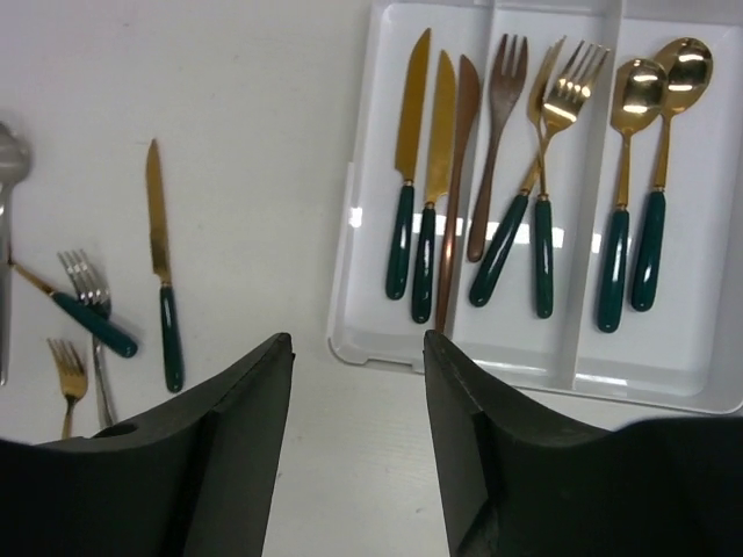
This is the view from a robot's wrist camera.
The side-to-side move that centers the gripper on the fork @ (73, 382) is 23.4 cm to the left.
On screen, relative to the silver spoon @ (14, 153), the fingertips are lower.
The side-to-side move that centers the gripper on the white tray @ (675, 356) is 21.6 cm to the right.
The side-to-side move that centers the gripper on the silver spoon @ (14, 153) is 27.0 cm to the left.
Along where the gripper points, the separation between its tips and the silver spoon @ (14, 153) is 22.0 cm.
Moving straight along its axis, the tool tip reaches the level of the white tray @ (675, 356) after 8.1 cm.
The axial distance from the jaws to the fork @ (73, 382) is 9.1 cm.
